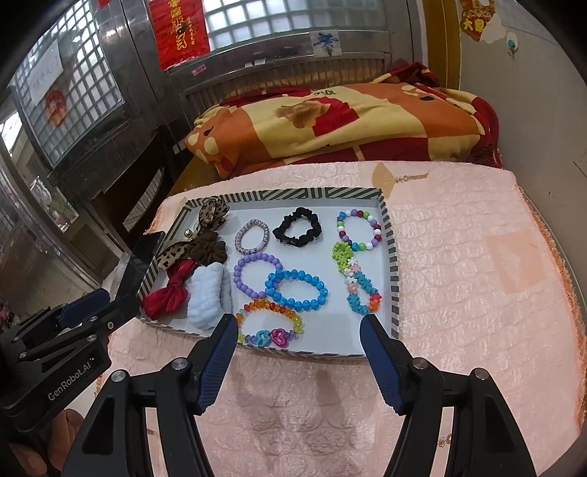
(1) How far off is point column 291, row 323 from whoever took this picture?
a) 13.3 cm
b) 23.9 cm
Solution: b
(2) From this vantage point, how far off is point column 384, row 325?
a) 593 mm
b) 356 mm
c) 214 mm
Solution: c
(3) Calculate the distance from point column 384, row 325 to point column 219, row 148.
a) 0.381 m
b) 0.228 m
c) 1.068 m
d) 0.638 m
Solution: a
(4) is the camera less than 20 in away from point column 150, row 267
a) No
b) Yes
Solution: b
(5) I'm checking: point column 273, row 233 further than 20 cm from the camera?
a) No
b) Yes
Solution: b
